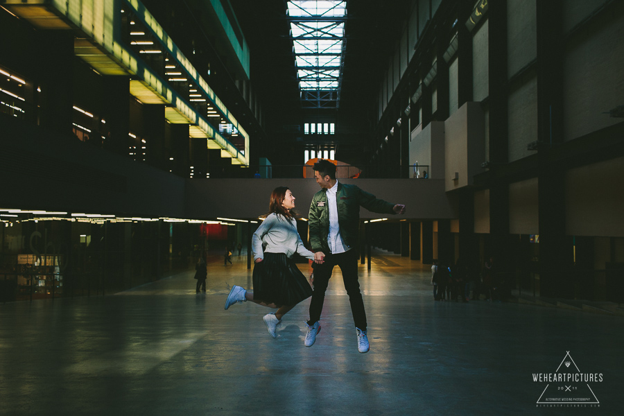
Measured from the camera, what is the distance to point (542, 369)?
4004 millimetres

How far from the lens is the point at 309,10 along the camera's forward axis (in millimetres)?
32906

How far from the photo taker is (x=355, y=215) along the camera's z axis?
4.89 meters

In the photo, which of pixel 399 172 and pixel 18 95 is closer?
pixel 18 95

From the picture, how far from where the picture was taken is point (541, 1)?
14977 millimetres

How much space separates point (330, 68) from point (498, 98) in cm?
2747

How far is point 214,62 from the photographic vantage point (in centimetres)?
3142

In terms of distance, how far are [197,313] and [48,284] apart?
849 cm

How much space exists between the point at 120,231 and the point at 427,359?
1856cm

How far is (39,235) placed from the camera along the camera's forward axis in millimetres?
15320

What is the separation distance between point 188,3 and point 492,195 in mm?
21416

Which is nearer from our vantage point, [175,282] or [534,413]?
[534,413]

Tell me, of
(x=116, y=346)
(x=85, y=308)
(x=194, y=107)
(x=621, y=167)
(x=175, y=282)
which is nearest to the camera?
(x=116, y=346)

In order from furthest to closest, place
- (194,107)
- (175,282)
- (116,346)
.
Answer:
(194,107) → (175,282) → (116,346)

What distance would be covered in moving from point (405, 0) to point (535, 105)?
21259 millimetres

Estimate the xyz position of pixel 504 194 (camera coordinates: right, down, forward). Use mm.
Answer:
(8517, -599, 19703)

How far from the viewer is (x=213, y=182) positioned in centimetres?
2653

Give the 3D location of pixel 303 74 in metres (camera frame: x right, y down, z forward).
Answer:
(-0.95, -14.57, 48.59)

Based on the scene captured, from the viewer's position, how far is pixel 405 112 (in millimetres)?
35250

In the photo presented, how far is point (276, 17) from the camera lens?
108ft

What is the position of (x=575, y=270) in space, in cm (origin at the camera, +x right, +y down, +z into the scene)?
(769, 183, 1302)

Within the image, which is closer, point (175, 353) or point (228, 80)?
point (175, 353)

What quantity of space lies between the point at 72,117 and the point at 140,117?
921cm
